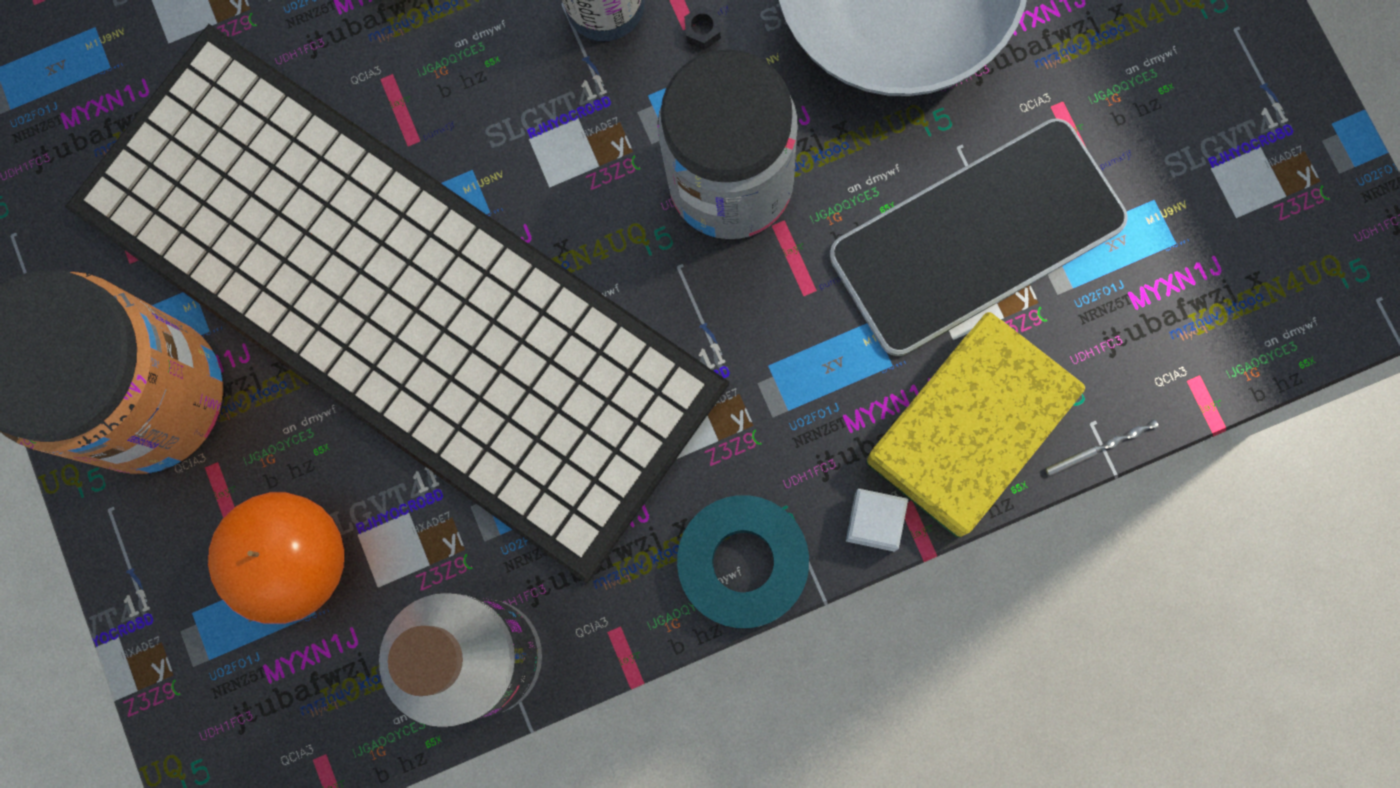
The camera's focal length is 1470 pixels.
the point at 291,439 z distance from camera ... 31.5 inches
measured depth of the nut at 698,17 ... 32.4 inches
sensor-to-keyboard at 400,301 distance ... 31.3 inches
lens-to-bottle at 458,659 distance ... 25.0 inches
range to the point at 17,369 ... 27.0 inches
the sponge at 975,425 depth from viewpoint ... 29.6 inches
